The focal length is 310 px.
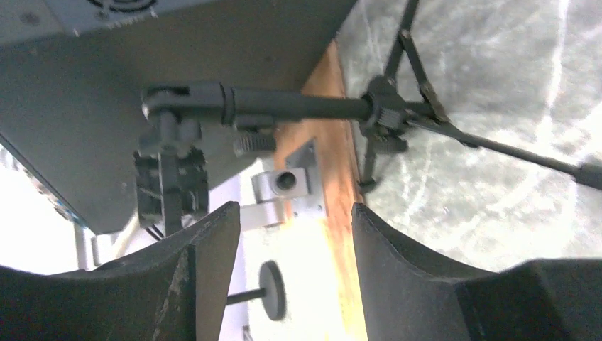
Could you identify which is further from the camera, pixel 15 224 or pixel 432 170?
pixel 15 224

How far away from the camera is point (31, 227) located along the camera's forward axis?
65.0 centimetres

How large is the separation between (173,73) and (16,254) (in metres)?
0.721

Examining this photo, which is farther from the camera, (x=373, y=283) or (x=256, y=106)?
(x=256, y=106)

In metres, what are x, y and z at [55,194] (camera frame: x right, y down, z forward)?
(-0.187, 0.019, 0.226)

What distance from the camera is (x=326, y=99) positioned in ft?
0.591

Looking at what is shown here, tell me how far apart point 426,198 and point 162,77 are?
21.2 cm

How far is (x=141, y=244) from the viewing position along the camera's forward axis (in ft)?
1.009

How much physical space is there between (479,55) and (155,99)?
0.198 meters

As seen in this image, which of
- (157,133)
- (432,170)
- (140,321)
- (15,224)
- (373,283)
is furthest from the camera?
(15,224)

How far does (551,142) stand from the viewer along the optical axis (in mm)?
166

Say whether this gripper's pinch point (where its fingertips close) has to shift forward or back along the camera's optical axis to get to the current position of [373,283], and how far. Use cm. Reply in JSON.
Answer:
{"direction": "back", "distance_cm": 5.1}

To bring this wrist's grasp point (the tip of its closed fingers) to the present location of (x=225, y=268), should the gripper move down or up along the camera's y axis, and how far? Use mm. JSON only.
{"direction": "down", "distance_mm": 21}

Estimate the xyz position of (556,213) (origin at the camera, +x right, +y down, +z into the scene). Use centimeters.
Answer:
(13.6, 2.4, 16.6)

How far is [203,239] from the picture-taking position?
0.098 m

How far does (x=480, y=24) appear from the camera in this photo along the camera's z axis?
0.656 feet

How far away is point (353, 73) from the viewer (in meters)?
0.330

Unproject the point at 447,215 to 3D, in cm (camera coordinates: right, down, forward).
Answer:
(10.6, 3.5, 23.0)

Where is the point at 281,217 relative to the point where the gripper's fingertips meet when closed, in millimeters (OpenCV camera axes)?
(-25, 41, 227)

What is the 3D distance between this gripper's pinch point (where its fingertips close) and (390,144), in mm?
83

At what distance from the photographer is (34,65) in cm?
13.0

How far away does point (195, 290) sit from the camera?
0.297ft

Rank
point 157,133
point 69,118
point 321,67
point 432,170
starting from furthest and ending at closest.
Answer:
point 321,67 > point 432,170 > point 69,118 > point 157,133

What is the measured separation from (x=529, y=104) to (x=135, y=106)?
0.242 meters

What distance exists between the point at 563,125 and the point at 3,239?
35.92 inches

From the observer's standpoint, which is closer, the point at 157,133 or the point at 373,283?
the point at 373,283

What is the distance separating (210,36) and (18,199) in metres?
0.728
